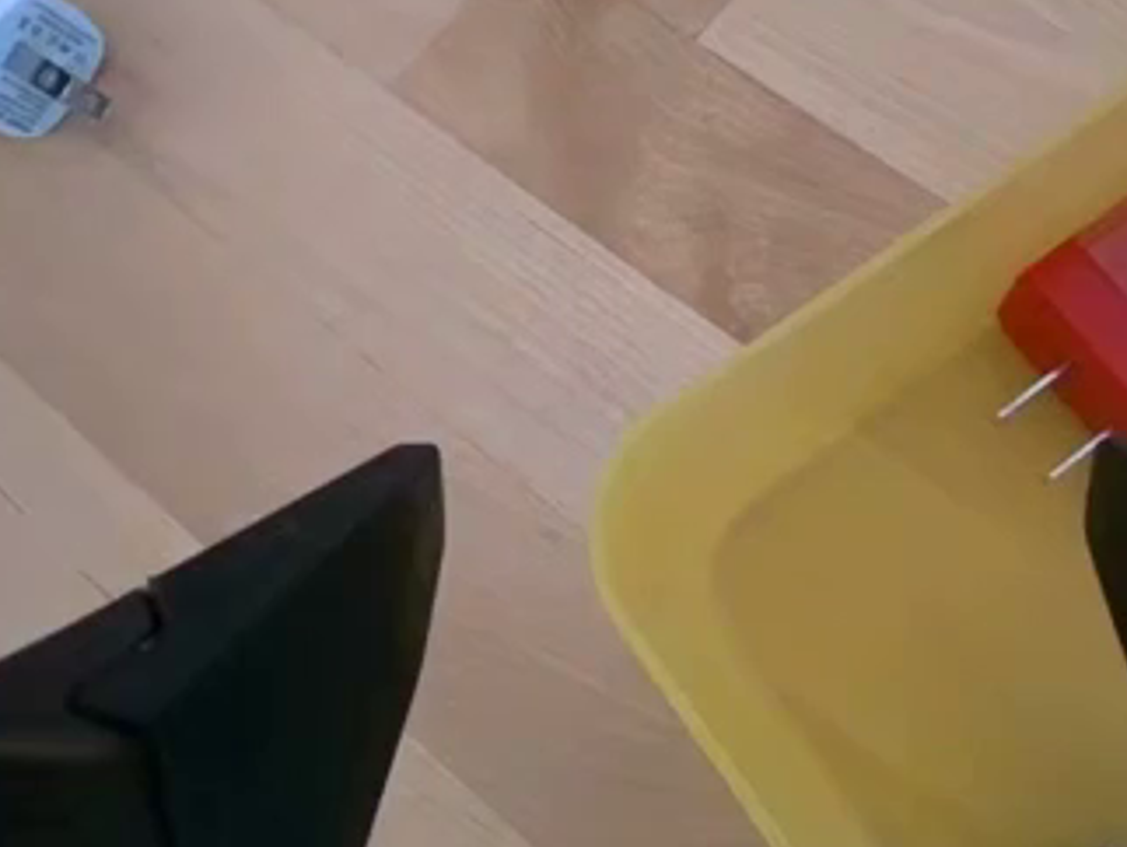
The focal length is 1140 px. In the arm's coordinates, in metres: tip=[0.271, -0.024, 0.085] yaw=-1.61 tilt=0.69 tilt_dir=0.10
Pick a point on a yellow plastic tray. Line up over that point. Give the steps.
Yellow plastic tray: pixel (838, 537)
Where the gripper would land: (803, 585)
Offset right in the image: about 0.007 m
Offset up in the image: about 0.009 m
Image right, in the arm's axes = (cos(yaw), sin(yaw)) = (cos(-1.61), sin(-1.61)) = (-0.039, -0.999)
Image up, in the arm's axes = (-sin(yaw), cos(yaw)) = (0.999, -0.039)
Move = offset right * image right + offset up * image up = 0.007 * (-0.039, -0.999) + 0.009 * (0.999, -0.039) = (0.009, -0.007) m
Goal = tip + move = (0.271, -0.024) + (0.009, -0.007) = (0.280, -0.031) m
Length of the move = sqrt(0.009^2 + (-0.007)^2) = 0.011 m
Lined up to begin with (within 0.02 m)? 0.011 < 0.02, so yes
